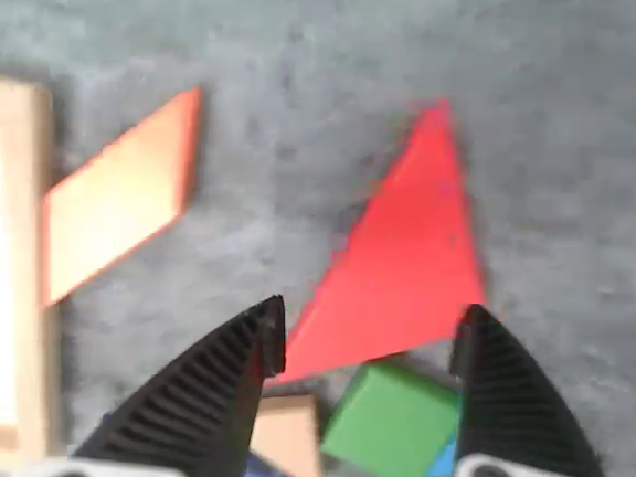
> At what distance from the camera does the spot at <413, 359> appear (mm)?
161
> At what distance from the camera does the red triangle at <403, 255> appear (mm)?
141
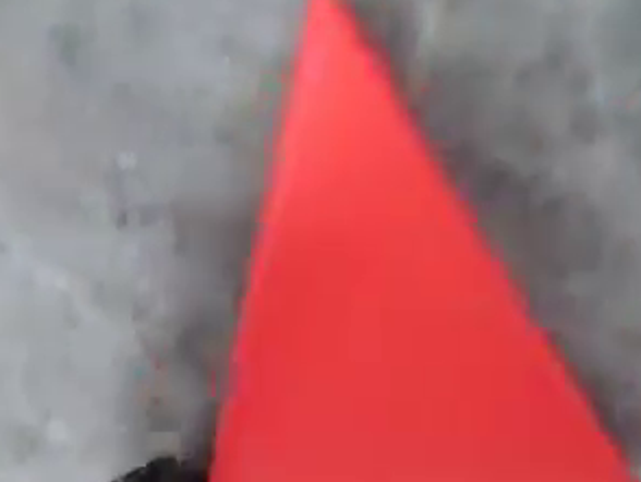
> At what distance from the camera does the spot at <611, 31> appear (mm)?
101
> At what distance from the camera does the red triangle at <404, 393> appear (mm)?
104
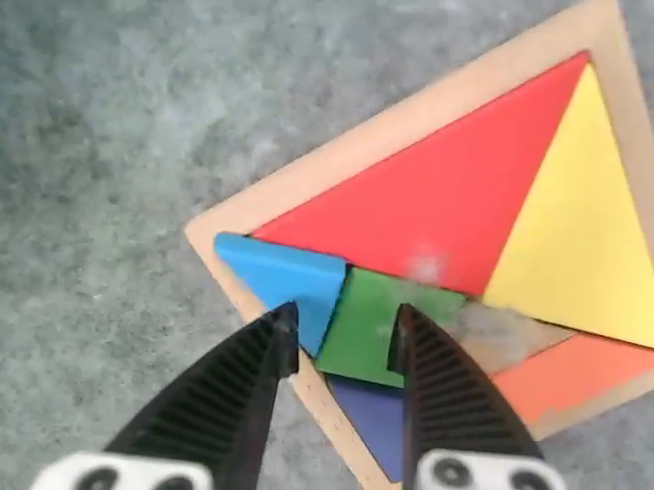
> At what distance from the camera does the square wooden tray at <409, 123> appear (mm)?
117
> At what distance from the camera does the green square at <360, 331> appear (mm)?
137
